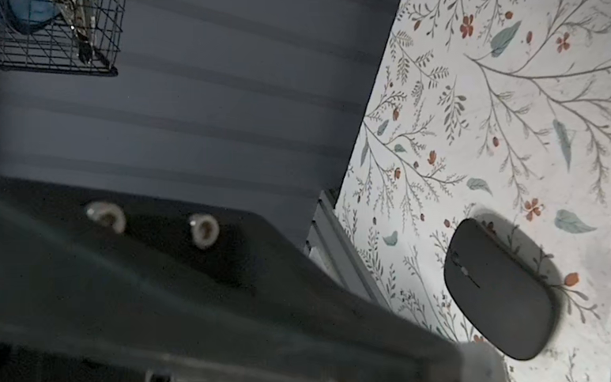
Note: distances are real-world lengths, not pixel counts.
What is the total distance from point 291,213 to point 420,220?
0.24m

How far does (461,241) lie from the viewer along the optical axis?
0.38 meters

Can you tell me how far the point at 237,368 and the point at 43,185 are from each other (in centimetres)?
4.9

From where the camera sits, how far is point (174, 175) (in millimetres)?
610

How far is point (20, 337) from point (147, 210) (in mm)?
35

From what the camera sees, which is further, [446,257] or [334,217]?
[334,217]

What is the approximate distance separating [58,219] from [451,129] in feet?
1.26

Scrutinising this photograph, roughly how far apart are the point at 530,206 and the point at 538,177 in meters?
0.02

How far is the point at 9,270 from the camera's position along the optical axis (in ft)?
0.27

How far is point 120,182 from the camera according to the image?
59.9cm

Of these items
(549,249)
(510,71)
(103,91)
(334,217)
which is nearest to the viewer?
(549,249)

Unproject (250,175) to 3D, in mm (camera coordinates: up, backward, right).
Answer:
(14, -632, -57)

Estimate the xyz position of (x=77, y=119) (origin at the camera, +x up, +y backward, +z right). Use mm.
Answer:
(62, -558, -213)

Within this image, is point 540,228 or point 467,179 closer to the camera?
point 540,228

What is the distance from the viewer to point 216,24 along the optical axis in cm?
54.5

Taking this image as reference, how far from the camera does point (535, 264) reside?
1.083ft

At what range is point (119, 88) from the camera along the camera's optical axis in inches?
21.78

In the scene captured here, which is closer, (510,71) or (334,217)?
(510,71)

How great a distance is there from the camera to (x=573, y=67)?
1.045 feet

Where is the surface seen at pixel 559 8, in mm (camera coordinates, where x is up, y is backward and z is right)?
(112, -334, 168)

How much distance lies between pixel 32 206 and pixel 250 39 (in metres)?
0.49

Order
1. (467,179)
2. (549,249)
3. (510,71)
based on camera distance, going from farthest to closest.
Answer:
1. (467,179)
2. (510,71)
3. (549,249)

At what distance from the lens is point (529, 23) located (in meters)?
0.36
